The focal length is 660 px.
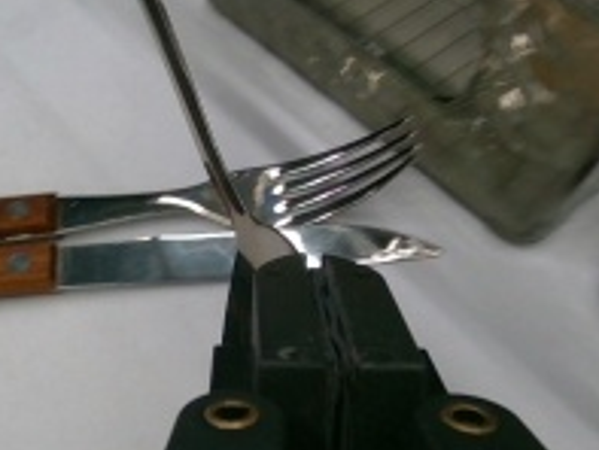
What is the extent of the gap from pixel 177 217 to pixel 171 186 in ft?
0.040

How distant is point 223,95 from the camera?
0.223 meters

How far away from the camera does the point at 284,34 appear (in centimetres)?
22.2

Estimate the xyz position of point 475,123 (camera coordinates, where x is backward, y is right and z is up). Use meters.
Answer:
(-0.179, 0.046, 0.027)

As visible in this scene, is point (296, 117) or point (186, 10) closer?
point (296, 117)

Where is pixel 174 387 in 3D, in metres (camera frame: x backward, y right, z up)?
(-0.165, -0.032, -0.042)

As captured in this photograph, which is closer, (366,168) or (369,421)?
(369,421)

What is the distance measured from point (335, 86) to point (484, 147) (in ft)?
0.185

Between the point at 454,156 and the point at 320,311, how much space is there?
0.114 meters

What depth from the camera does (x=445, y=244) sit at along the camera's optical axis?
19.5 cm

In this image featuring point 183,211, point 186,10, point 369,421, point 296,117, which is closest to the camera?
point 369,421

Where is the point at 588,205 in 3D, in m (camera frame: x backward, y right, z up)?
(-0.206, 0.086, 0.006)

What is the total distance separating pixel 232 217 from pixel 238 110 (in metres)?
0.048

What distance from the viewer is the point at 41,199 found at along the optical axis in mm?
183

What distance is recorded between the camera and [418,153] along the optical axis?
203 millimetres

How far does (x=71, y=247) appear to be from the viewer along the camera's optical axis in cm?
17.9

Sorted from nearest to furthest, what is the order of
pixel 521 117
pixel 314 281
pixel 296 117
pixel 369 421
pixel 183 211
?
pixel 369 421 → pixel 314 281 → pixel 521 117 → pixel 183 211 → pixel 296 117

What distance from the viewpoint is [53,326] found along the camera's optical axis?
0.172 m

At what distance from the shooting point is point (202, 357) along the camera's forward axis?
0.170 meters

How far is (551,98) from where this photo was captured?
0.158m

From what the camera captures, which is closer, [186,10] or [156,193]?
[156,193]

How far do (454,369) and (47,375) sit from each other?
0.106 meters

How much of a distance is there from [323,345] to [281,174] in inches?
4.95
